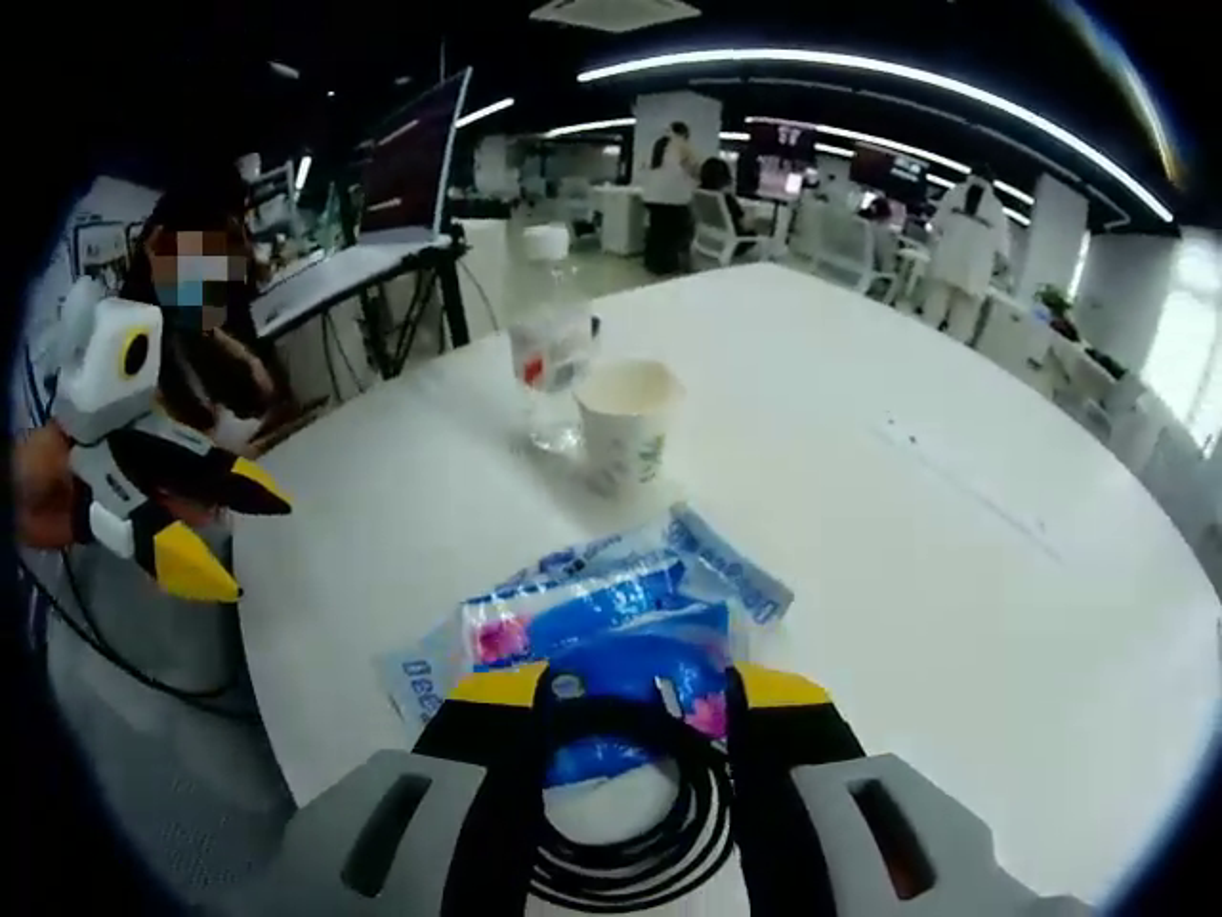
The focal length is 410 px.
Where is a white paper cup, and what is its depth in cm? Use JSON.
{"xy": [625, 396], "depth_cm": 26.2}
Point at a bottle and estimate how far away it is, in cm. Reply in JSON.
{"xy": [554, 339], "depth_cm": 26.3}
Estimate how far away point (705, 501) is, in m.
0.298
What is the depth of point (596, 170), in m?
3.581
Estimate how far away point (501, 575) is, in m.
0.247
